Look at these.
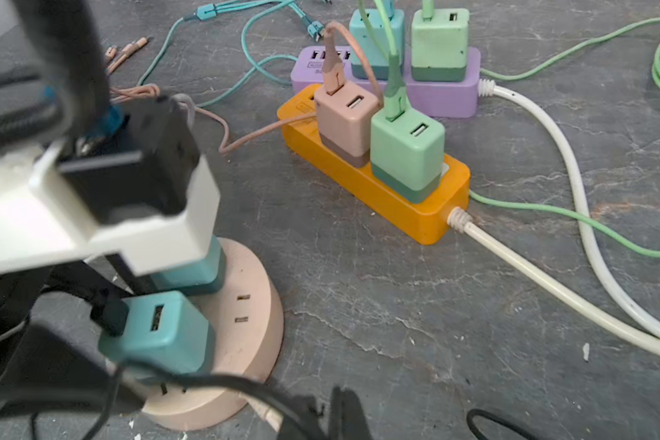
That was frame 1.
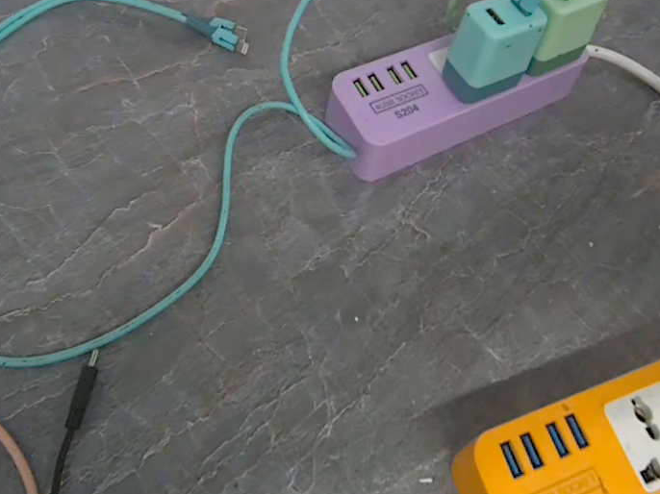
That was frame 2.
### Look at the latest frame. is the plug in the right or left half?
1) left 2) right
2)

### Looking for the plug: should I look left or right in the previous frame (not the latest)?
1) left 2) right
2)

